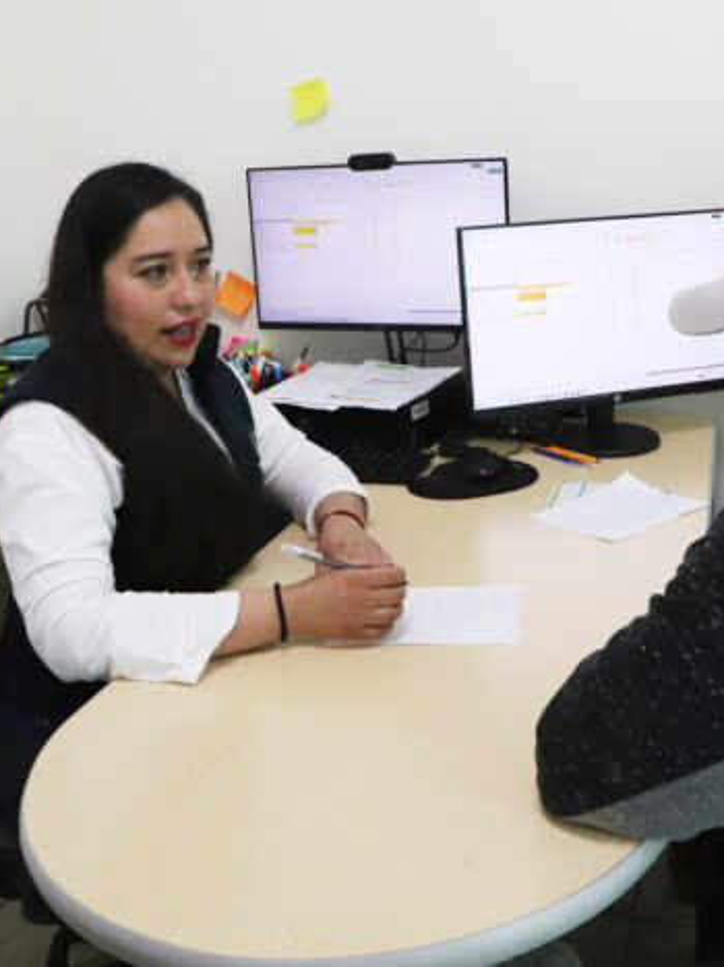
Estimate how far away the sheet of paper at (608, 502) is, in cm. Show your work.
Opposite edges: (534, 517), (704, 503)
True size parallel to the image plane ≈ 28.8 cm
Size in the image = √((704 − 534)² + (517 − 503)²) = 171 px
Focal length ≈ 1010 px
Depth = focal length × true size ÷ size in the image = 1010 × 28.8 ÷ 171 = 170.1 cm
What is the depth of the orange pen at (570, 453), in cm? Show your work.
Opposite edges: (534, 446), (598, 461)
True size parallel to the image plane ≈ 13.0 cm
Size in the image = √((598 − 534)² + (461 − 446)²) = 66 px
Depth = focal length × true size ÷ size in the image = 1010 × 13.0 ÷ 66 = 198.9 cm
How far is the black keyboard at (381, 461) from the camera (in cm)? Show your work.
Opposite edges: (330, 450), (433, 456)
True size parallel to the image plane ≈ 20.2 cm
Size in the image = √((433 − 330)² + (456 − 450)²) = 103 px
Depth = focal length × true size ÷ size in the image = 1010 × 20.2 ÷ 103 = 198.1 cm
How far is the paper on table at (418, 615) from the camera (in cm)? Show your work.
Opposite edges: (324, 643), (514, 642)
True size parallel to the image plane ≈ 25.2 cm
Size in the image = √((514 − 324)² + (643 − 642)²) = 190 px
Depth = focal length × true size ÷ size in the image = 1010 × 25.2 ÷ 190 = 134.0 cm
